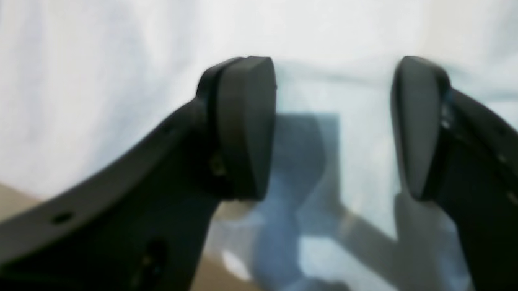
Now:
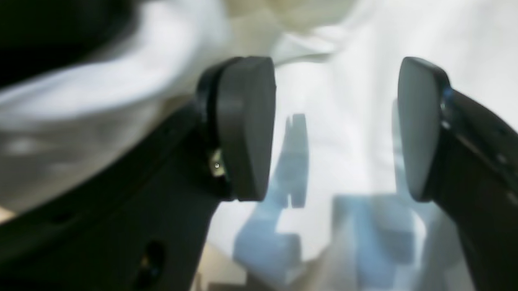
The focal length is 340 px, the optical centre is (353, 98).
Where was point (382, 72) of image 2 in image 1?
out of view
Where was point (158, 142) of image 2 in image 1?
on the gripper
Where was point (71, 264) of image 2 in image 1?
on the gripper
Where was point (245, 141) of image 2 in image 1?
on the gripper
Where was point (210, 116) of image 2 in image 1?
on the gripper
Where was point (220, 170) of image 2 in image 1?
on the gripper
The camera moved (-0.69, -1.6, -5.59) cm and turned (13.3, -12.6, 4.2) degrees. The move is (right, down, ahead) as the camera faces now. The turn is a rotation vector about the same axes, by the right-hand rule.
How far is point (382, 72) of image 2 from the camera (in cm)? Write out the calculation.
Match in image 1: out of view, so can't triangulate
Depth by eye ≈ 17.1 cm
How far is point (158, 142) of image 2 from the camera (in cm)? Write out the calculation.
Match in image 1: it moves with the camera, so can't triangulate
Depth by eye ≈ 7.5 cm
